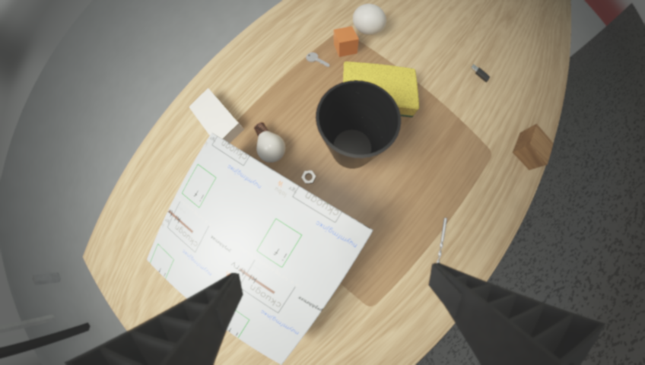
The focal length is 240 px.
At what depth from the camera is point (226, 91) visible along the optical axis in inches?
13.95

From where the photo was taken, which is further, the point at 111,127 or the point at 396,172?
the point at 111,127

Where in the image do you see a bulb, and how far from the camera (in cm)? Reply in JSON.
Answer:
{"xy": [268, 144], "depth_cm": 29.4}

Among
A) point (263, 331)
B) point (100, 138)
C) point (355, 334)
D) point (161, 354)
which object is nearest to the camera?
point (161, 354)

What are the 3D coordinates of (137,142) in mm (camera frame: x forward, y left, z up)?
(1029, 1026, 221)

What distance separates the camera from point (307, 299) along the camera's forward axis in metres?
0.220

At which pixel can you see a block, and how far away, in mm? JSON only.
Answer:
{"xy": [215, 117], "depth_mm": 319}

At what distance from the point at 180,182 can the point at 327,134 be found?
0.812ft

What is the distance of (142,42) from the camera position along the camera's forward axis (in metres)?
1.163

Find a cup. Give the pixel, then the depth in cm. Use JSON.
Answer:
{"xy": [357, 122], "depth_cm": 30.3}

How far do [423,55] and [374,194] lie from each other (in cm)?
25.7

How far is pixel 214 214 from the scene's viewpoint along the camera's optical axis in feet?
0.784

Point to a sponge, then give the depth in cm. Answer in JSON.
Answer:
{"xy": [390, 81], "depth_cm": 30.5}

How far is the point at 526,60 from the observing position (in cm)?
33.6

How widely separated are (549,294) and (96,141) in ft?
7.149

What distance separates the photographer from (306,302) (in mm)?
220

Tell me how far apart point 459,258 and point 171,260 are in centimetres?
38.4

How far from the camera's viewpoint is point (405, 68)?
307mm

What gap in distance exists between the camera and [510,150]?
1.022ft

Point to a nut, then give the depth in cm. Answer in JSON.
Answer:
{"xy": [309, 172], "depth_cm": 31.8}

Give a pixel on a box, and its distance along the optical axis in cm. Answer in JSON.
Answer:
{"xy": [257, 243], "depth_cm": 23.2}

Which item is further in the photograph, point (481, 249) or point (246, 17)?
point (246, 17)

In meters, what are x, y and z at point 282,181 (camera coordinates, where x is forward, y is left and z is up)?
(0.240, 0.041, 0.001)
